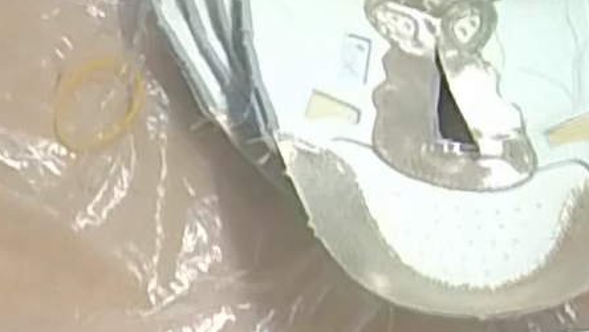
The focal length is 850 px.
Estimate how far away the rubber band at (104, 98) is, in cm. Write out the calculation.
Edge pixels: (99, 56), (99, 151)
Real size ≈ 4.3 cm
Size in pixels = 151 - 56 = 95 px
Distance from the camera = focal length * real size / size in pixels = 850 * 4.3 / 95 = 38.5 cm
